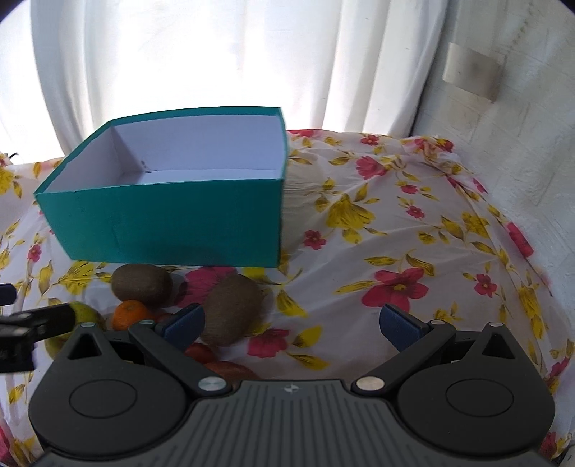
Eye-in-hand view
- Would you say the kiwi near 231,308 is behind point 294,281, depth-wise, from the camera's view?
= No.
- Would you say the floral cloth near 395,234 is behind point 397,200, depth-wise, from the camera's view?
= No.
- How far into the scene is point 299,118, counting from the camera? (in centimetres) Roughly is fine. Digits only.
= 52
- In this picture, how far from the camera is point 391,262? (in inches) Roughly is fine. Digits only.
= 12
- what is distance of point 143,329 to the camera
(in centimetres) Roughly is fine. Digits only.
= 8
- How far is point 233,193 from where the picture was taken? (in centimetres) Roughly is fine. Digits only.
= 22
